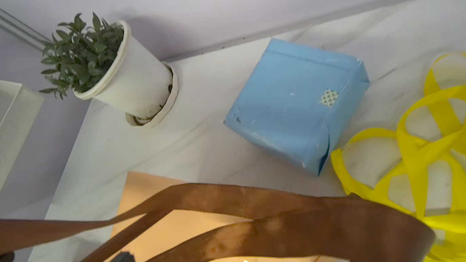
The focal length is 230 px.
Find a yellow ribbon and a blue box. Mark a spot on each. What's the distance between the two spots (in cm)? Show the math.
Yellow ribbon: at (421, 152), depth: about 25.0 cm
Blue box: at (292, 109), depth: about 27.5 cm
Difference in the image plane: about 14.4 cm
Depth difference = 27.5 - 25.0 = 2.5 cm
Distance = sqrt(difference in the image plane^2 + depth difference^2) = sqrt(14.4^2 + 2.5^2) = 14.6 cm
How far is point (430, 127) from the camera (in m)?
0.269
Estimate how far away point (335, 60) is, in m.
0.270
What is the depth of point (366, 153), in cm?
29.2
